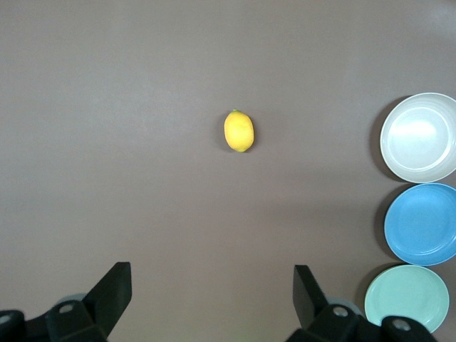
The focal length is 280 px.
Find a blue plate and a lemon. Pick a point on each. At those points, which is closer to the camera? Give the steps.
Blue plate: pixel (420, 220), depth: about 63.9 cm
Lemon: pixel (238, 122), depth: about 57.5 cm
Depths: 57.5 < 63.9
Answer: lemon
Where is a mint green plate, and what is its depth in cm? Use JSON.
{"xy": [410, 291], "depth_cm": 66.1}
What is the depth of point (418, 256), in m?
0.647
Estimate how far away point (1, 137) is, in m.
0.646
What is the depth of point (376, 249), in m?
0.664
